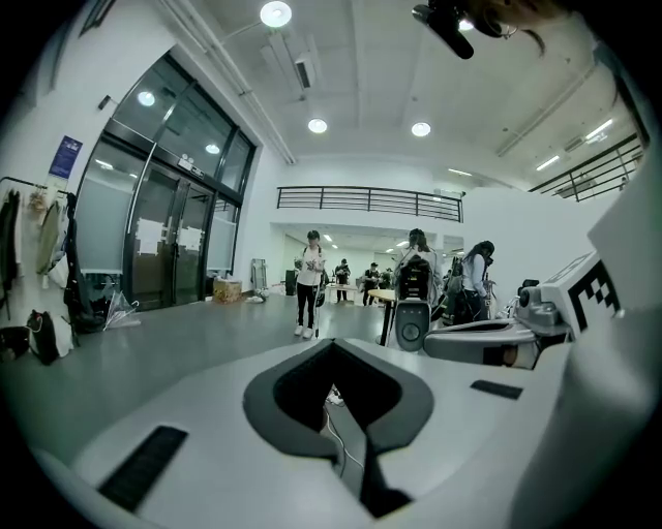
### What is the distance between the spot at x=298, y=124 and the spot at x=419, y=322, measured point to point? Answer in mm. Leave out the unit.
5896

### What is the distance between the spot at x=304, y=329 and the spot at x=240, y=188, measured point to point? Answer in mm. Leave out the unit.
4052

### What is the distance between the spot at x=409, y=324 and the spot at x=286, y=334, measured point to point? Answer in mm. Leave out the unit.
1723

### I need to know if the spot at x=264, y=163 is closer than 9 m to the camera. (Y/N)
Y

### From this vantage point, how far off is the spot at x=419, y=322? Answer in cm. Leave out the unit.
126.1

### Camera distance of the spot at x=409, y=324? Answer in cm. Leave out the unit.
129.3

